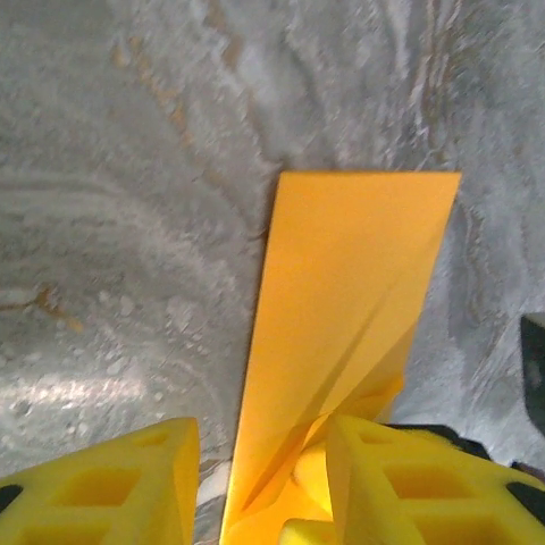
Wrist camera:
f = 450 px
Operator: How far should you strafe to line up with the paper near (344, 296)? Measure in mm. Return JSON. Positive means left.
Robot: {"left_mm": -30}
